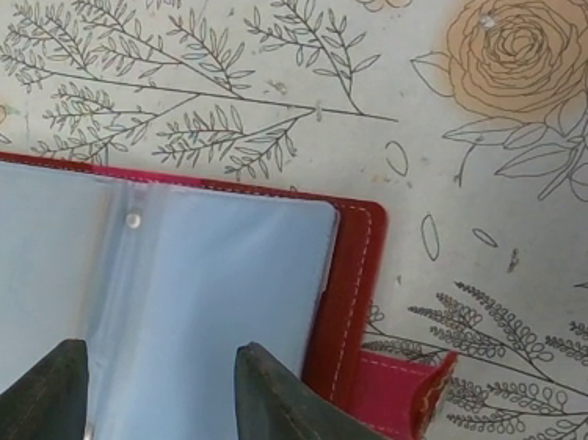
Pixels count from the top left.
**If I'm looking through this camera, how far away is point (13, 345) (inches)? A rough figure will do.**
The camera is 8 inches from point (13, 345).

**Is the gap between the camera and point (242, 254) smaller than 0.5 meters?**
yes

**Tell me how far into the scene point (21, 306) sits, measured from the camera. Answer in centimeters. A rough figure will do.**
It's 22 centimeters away.

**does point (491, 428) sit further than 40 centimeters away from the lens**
no

